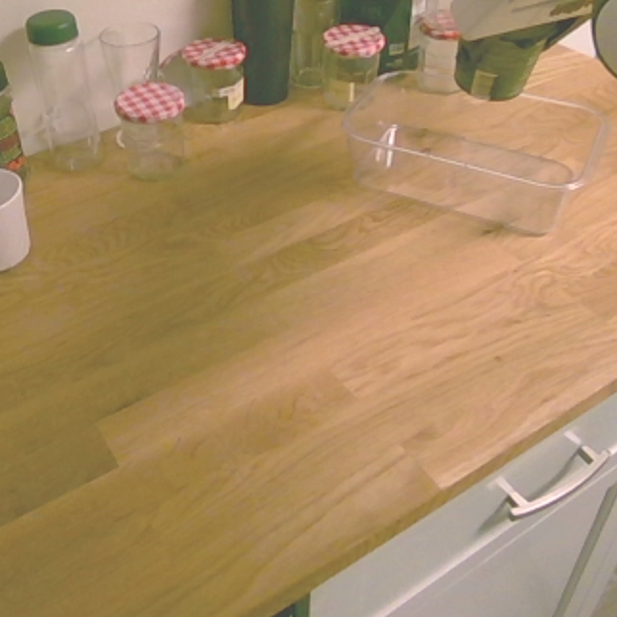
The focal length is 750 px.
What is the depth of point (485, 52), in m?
0.700
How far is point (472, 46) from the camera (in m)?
0.713
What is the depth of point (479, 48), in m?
0.699
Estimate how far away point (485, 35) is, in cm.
63.8
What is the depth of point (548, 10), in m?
0.628
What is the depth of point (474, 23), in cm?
61.7
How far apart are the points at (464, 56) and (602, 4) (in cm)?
27.3
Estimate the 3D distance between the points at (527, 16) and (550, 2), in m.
0.020
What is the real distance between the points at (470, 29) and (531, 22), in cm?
6.2
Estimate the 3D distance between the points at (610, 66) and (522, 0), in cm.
13.5
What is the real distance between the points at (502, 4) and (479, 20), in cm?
2.4
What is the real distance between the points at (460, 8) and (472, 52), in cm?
10.0
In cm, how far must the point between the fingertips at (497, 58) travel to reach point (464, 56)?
4.7
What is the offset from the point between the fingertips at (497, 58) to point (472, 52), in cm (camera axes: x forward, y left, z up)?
-4.3, 4.1, -0.3
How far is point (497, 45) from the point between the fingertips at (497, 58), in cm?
7.5
